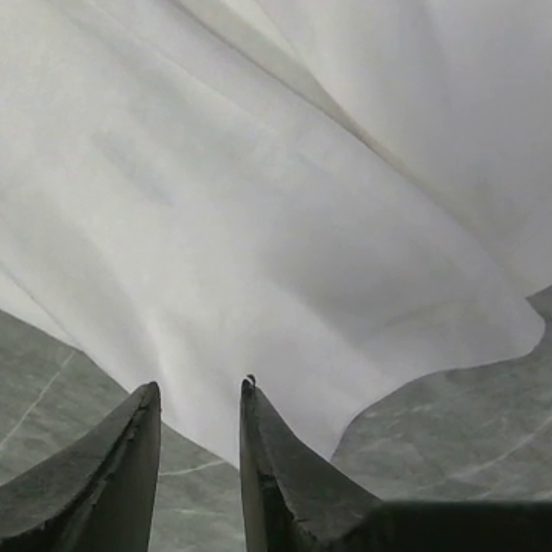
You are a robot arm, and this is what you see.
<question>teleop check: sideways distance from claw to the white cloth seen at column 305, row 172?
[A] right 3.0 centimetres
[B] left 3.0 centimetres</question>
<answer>[A] right 3.0 centimetres</answer>
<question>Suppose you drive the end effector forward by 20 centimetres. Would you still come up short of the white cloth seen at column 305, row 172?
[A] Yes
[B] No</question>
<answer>[B] No</answer>
